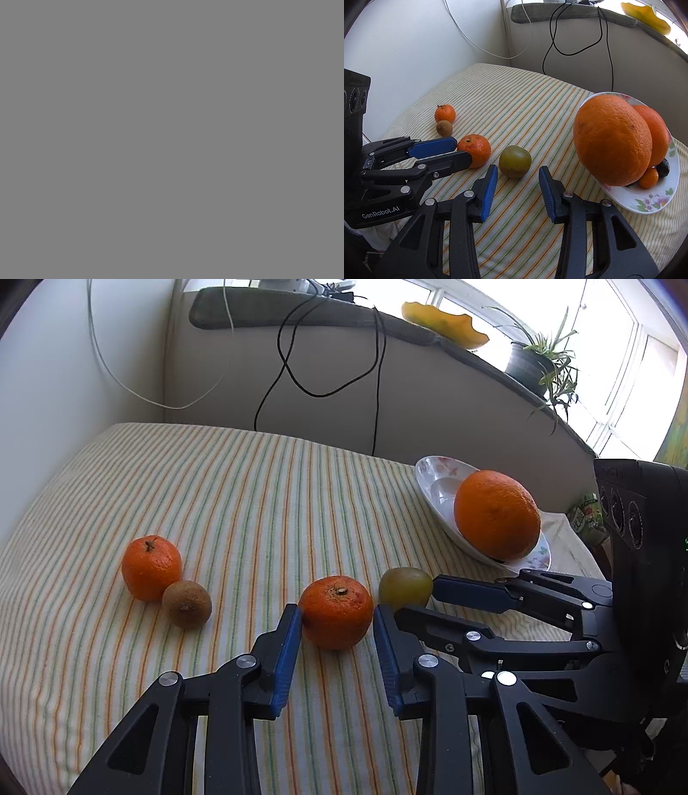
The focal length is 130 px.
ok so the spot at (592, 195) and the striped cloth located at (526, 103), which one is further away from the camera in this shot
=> The striped cloth located at (526, 103).
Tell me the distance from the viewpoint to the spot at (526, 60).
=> 45.3cm.
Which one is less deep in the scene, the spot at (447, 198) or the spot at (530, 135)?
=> The spot at (447, 198).
